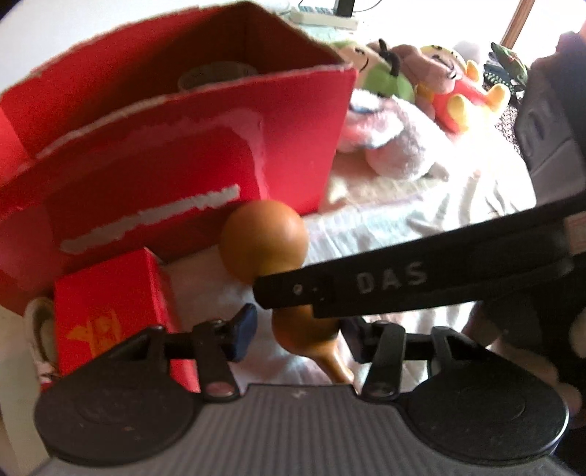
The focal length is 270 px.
how far apart point (319,212) and the tape roll located at (215,74)
Measure in m. Answer: Best guess: 0.19 metres.
Next, the distance between point (251,71) and point (419,54). Measure in m. Answer: The distance is about 0.22 metres.
Tell me which of point (340,326) and the tape roll located at (215,74) sits nearer to the lens. Answer: Point (340,326) is in front.
